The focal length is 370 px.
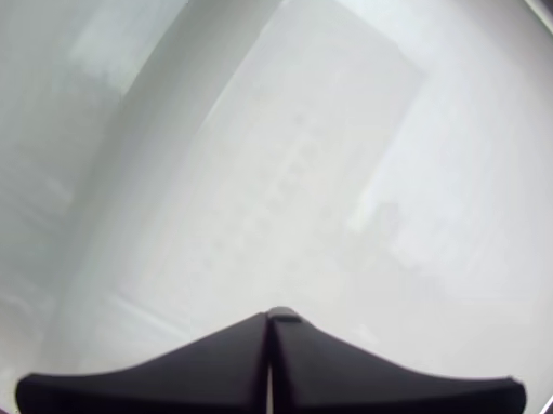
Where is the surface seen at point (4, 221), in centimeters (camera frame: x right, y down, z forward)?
(-45.5, 1.8, 50.7)

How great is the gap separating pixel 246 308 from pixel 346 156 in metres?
0.301

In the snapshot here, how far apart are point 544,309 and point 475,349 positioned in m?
0.249

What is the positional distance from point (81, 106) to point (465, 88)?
0.677 metres

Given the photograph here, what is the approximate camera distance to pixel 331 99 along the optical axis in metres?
0.583

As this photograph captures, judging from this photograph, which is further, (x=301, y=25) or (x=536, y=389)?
(x=536, y=389)

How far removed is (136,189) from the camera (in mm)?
546

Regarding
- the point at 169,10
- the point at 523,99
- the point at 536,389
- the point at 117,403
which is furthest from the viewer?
the point at 536,389

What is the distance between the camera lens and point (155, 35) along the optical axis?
51.8cm

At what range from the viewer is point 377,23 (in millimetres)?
578

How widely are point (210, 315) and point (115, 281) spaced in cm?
16.7

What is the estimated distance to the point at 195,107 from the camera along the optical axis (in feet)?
1.794

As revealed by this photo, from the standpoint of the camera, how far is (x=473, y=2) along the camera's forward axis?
605 mm

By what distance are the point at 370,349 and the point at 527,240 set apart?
0.439 m

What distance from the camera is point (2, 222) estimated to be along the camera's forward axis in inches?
19.91

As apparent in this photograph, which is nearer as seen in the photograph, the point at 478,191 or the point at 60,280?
the point at 60,280

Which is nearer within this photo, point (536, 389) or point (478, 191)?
point (478, 191)

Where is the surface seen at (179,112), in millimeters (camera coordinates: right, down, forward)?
(-147, -144, 543)

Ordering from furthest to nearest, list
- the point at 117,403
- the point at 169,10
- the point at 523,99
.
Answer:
the point at 523,99 → the point at 169,10 → the point at 117,403

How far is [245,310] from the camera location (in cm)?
60.3

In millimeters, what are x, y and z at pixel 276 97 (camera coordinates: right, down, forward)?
(0, -171, 567)

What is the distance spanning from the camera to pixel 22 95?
1.600ft

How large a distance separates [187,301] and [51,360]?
0.294 meters
